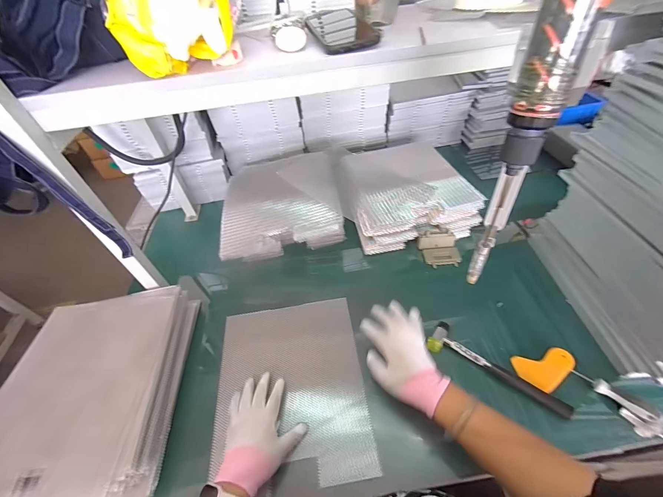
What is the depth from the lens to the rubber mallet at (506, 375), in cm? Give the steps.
Edges: (434, 329), (568, 418)
Actual size across the view ≈ 29.8 cm
Size in pixels = √((568 − 434)² + (418 − 329)²) = 161 px
Focal length ≈ 290 px
Depth = focal length × actual size ÷ size in pixels = 290 × 29.8 ÷ 161 = 53.7 cm
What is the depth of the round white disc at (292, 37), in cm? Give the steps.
Edges: (274, 39), (307, 39)
Actual size across the view ≈ 5.0 cm
Size in pixels = 307 − 274 = 33 px
Depth = focal length × actual size ÷ size in pixels = 290 × 5.0 ÷ 33 = 43.9 cm
